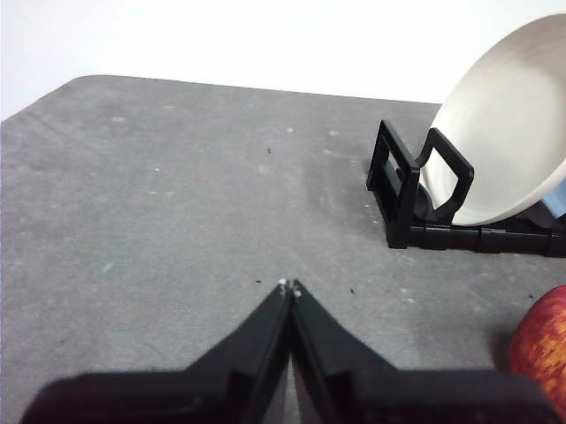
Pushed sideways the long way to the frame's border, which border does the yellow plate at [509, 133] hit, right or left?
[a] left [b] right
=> a
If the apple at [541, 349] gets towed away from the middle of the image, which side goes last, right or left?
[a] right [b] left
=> b
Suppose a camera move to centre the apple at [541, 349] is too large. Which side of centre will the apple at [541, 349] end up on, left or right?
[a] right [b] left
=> b
